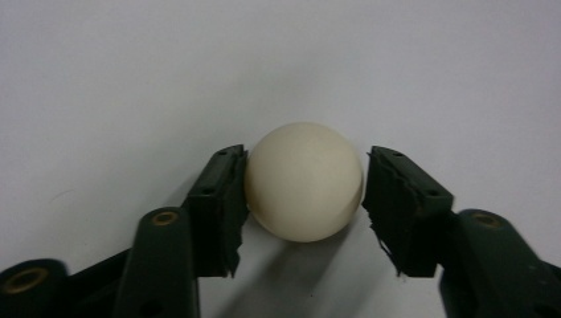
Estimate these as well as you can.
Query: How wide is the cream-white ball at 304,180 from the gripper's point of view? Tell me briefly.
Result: Edge to edge, the cream-white ball at 304,180 spans 3.4 centimeters.
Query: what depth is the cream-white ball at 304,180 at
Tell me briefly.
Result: The camera sees the cream-white ball at 304,180 at a depth of 7.2 centimeters.
